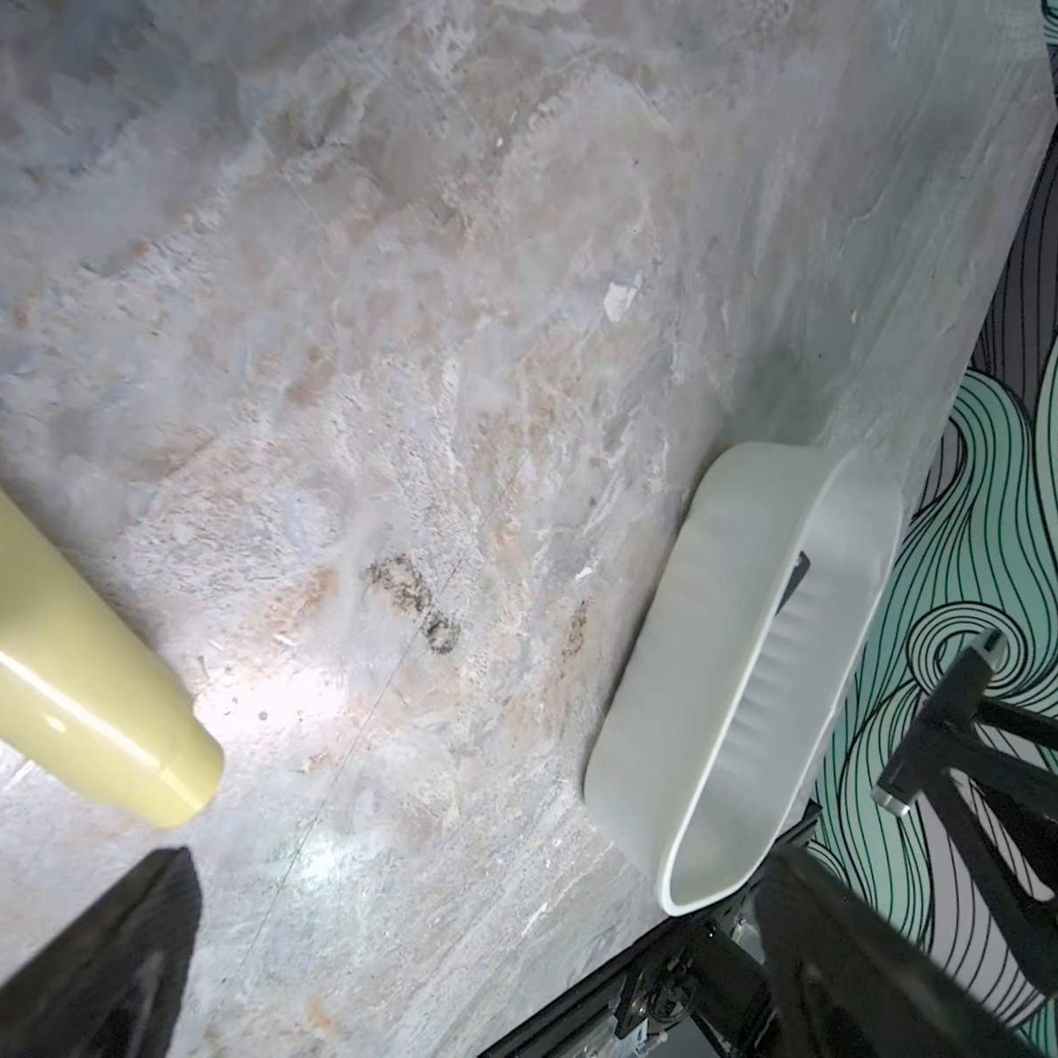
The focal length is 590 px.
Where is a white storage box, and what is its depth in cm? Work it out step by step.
Pixel: (715, 733)
Edges: (655, 888), (825, 450)
Span in pixels = √((825 − 655)² + (888 − 450)²) = 470 px
Actual span ≈ 20.9 cm
Depth = focal length × actual span ÷ span in pixels = 590 × 20.9 ÷ 470 = 26.2 cm
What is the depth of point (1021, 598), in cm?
62.0
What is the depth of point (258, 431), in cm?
16.4
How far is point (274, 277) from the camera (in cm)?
15.5
